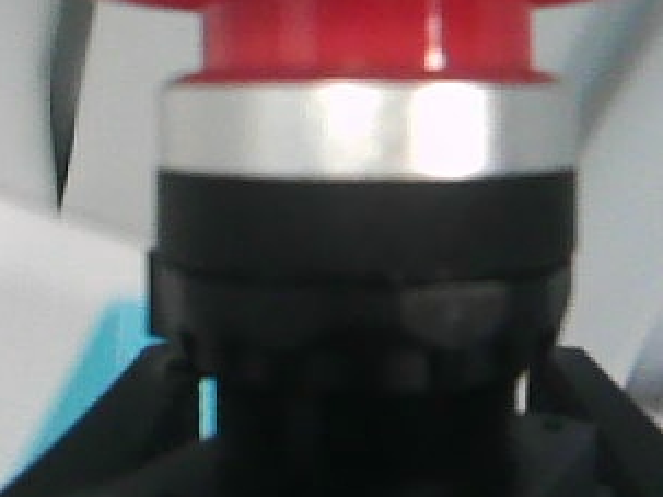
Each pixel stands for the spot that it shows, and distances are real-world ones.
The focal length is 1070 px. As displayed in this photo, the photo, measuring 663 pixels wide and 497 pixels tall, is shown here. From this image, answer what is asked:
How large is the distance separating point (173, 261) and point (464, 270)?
0.023 metres

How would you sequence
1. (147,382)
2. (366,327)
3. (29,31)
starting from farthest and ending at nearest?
(29,31) > (147,382) > (366,327)

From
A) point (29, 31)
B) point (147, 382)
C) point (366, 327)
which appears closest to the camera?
point (366, 327)

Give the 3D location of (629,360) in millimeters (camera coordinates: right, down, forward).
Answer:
(163, 61, 593)

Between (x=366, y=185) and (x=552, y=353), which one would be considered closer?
(x=366, y=185)

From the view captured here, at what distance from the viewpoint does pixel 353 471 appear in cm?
7.7

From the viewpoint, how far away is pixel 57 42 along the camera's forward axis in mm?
539

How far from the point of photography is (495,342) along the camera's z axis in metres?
0.078

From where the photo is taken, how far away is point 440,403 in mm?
77

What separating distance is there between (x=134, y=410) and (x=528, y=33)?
0.047 metres

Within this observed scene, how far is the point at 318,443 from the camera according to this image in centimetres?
7.7

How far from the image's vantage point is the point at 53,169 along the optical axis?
614 mm

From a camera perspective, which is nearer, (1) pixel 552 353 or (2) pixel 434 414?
(2) pixel 434 414

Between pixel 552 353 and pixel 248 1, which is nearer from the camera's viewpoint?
pixel 248 1

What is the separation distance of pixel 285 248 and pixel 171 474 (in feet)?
0.066

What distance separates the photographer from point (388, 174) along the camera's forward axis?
0.075m

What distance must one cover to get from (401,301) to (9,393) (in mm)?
505

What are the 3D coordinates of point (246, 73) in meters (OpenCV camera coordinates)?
(-0.006, -0.013, 0.080)

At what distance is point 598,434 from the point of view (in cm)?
9.3

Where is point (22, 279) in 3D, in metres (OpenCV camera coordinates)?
(-0.167, 0.016, 0.594)

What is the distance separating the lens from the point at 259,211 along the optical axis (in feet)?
0.254

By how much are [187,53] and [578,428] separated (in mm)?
430
